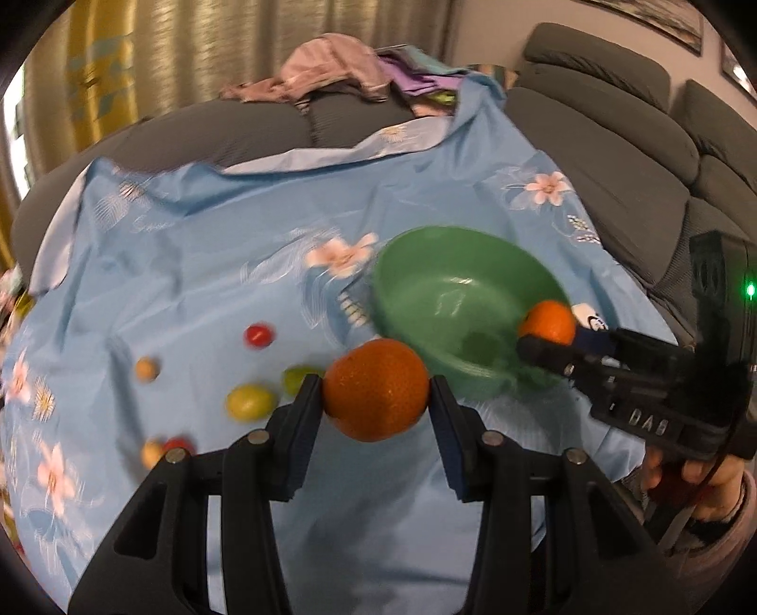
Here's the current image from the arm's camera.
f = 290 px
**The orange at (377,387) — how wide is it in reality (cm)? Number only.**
4.2

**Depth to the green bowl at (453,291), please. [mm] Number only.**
352

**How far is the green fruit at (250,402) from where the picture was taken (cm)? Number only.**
21.6

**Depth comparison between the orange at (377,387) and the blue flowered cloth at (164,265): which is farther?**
blue flowered cloth

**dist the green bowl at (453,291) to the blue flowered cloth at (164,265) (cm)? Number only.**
39.2

